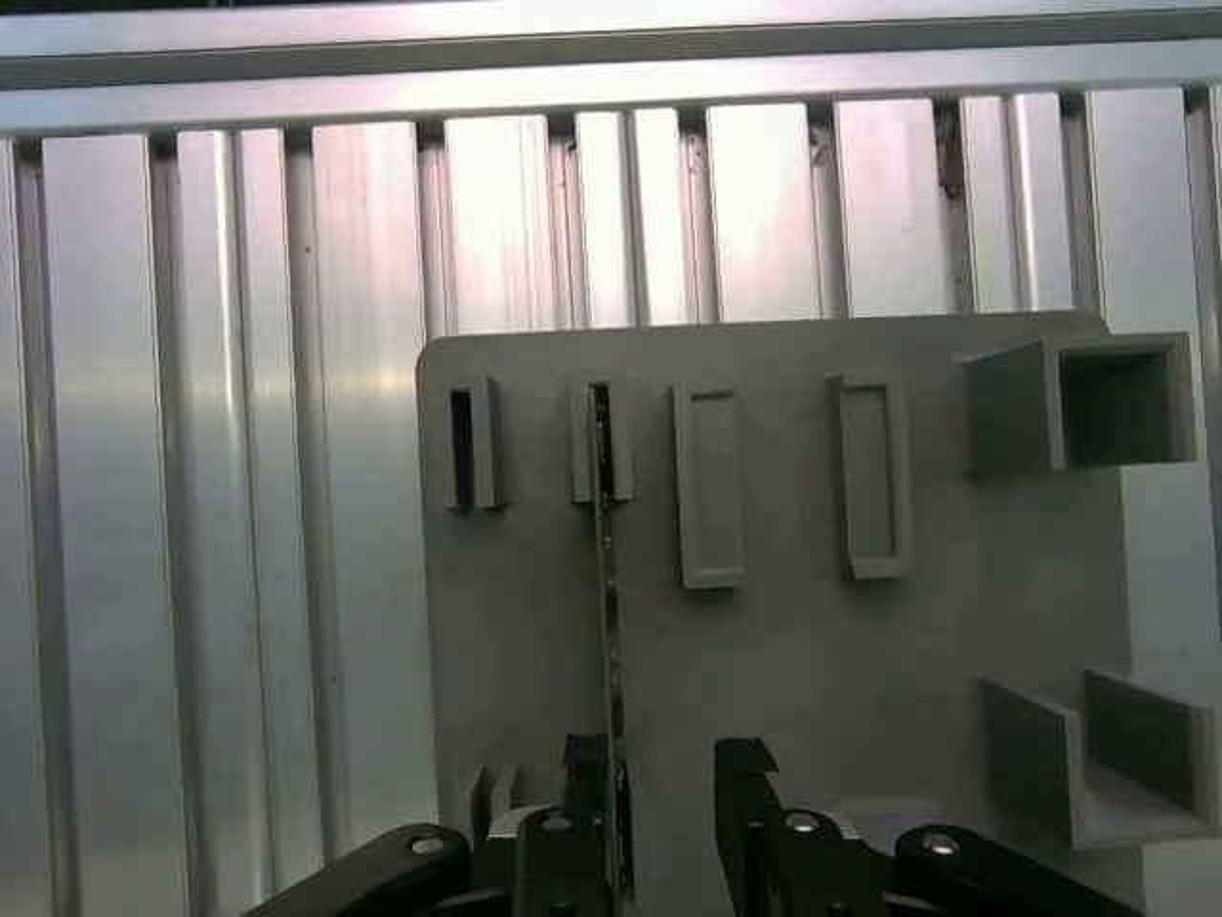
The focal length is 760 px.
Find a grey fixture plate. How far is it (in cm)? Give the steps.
Pixel: (837, 593)
Endpoints: (429, 636), (1126, 605)
Apparent span = sqrt((1126 - 429)^2 + (636 - 605)^2) = 698 px
True span: about 20.6 cm
Depth = focal length * true span / apparent span = 760 * 20.6 / 698 = 22.4 cm
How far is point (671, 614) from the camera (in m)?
0.218
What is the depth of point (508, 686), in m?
0.217
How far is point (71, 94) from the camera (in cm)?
22.3
